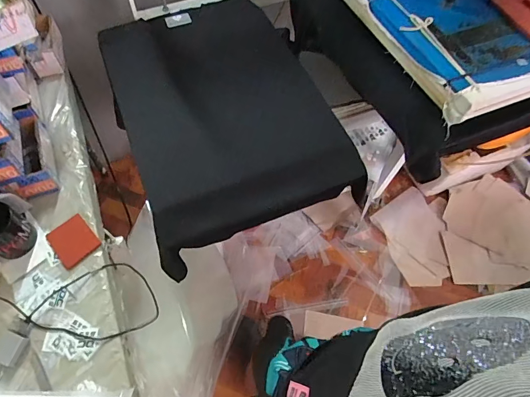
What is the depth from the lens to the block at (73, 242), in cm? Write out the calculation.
Edge pixels: (55, 255), (90, 227)
Actual size across the line of sight ~ 9.1 cm
Size in pixels = sqrt((90 - 55)**2 + (255 - 227)**2) = 45 px
Focal length ~ 350 px
Distance from the camera = focal length * actual size / size in pixels = 350 * 9.1 / 45 = 70.8 cm
